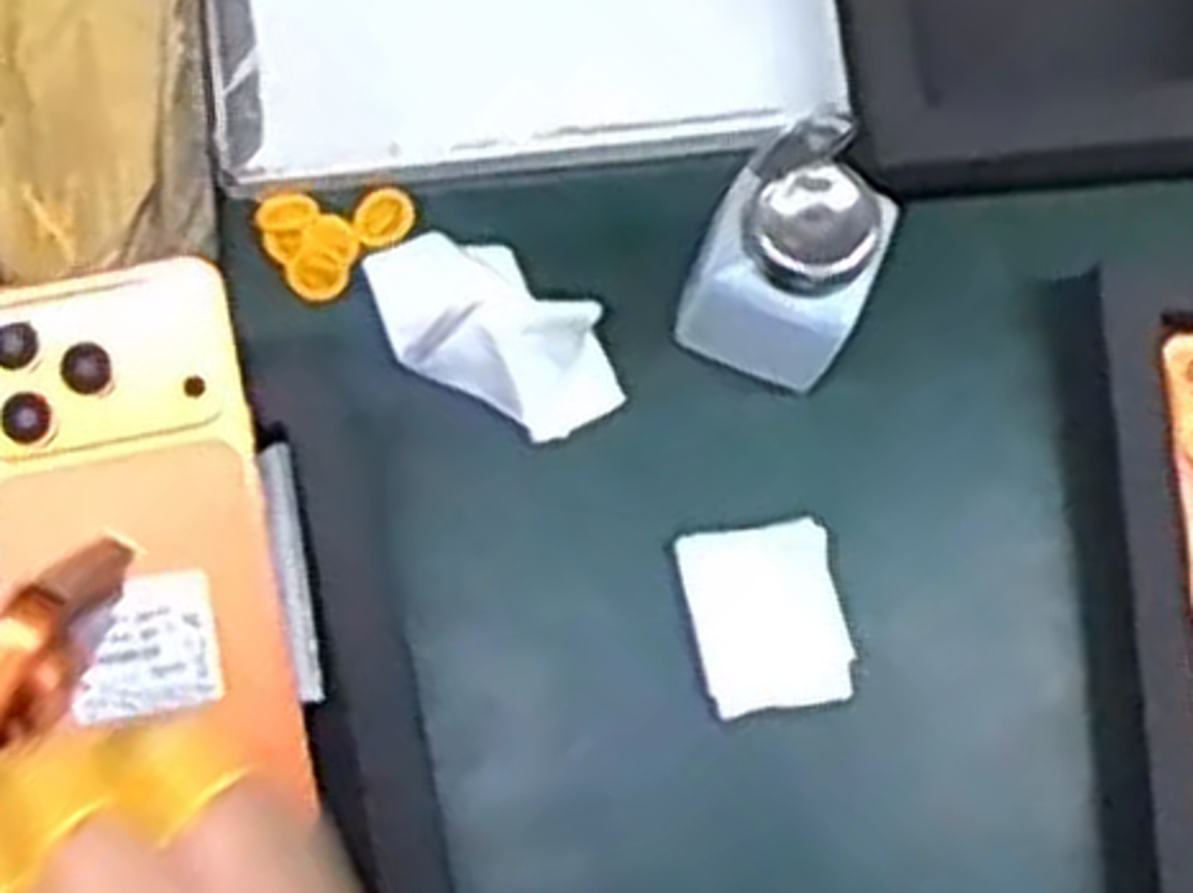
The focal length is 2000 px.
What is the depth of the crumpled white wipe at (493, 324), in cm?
69.8
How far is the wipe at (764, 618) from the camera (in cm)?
67.8
